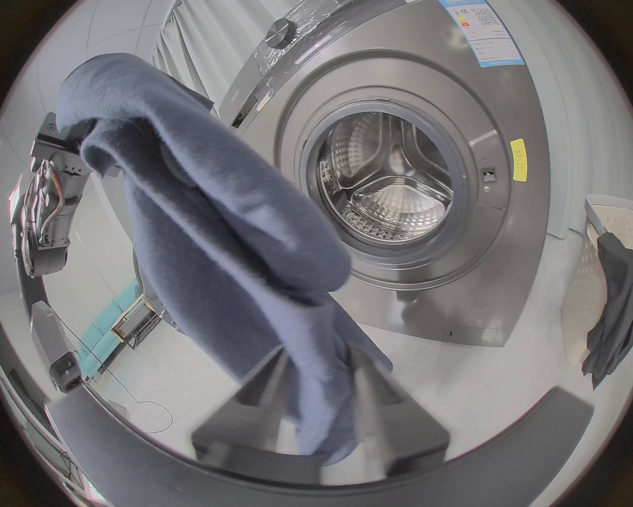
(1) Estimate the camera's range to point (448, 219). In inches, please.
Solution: 9.1 inches.
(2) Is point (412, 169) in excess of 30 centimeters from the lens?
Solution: Yes.
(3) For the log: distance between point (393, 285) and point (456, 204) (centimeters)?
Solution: 23.5 centimeters.
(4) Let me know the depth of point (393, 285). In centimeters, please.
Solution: 38.7 centimeters.
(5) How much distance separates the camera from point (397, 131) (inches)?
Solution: 15.7 inches.
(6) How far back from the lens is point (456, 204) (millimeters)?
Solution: 208 millimeters.
